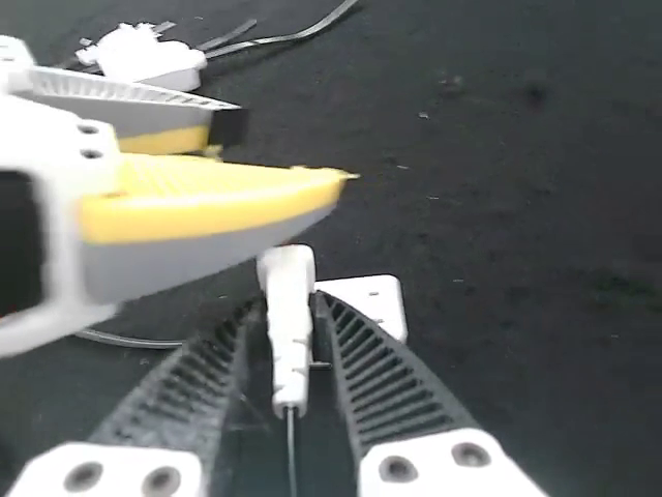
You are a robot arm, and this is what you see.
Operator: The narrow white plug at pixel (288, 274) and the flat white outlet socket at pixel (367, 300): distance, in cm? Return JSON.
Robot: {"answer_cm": 6.3}
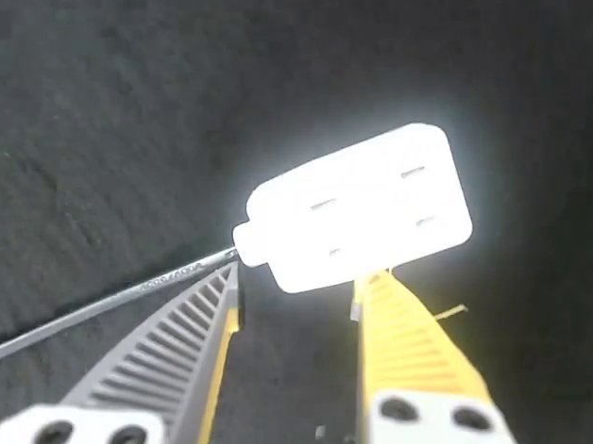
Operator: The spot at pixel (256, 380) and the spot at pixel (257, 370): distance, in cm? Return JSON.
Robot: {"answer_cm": 0.4}
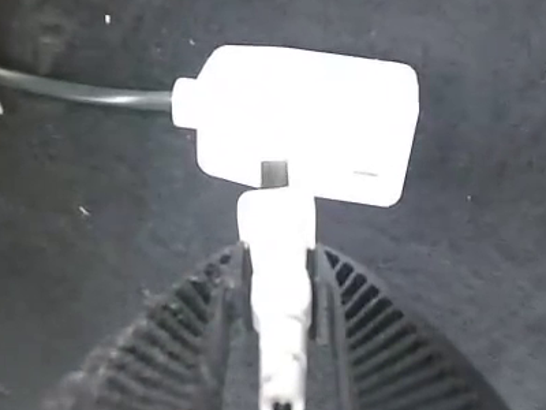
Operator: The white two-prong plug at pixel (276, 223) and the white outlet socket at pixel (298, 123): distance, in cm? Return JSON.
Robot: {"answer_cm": 2.3}
